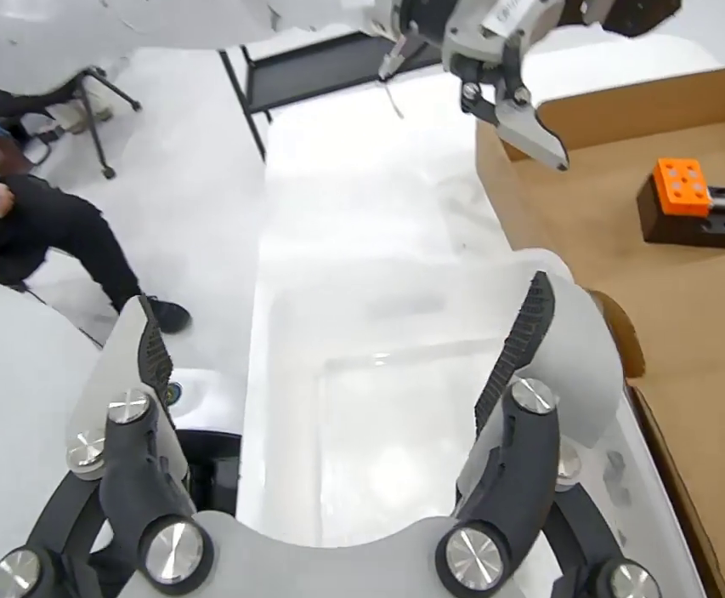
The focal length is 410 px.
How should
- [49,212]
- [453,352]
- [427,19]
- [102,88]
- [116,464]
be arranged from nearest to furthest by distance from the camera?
[116,464]
[427,19]
[453,352]
[49,212]
[102,88]

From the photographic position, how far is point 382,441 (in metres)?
0.315

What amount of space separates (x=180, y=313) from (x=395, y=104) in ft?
3.053

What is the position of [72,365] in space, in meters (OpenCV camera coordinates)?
(-0.225, 0.051, 0.302)

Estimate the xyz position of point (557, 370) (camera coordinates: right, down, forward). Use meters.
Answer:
(0.041, 0.015, 0.089)

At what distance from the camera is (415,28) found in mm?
257

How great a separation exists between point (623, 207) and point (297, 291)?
327 millimetres

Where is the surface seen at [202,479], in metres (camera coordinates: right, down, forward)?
(-0.286, 0.314, 0.713)

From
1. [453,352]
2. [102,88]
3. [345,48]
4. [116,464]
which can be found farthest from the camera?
[102,88]

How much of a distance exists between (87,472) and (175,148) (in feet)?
6.519

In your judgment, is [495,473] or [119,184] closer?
[495,473]

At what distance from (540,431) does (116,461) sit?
0.262 ft

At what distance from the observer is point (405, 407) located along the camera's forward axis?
325mm

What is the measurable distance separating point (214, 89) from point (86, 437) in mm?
2293

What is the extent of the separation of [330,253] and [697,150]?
0.401m

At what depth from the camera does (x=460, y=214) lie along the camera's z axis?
414mm

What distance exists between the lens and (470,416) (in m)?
0.312

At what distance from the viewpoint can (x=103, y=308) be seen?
128.3cm

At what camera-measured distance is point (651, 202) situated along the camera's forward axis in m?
0.356

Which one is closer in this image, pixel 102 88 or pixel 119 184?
pixel 119 184

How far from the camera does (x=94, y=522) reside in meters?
0.078

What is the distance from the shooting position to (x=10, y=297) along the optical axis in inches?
10.75

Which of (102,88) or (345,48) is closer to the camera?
(345,48)
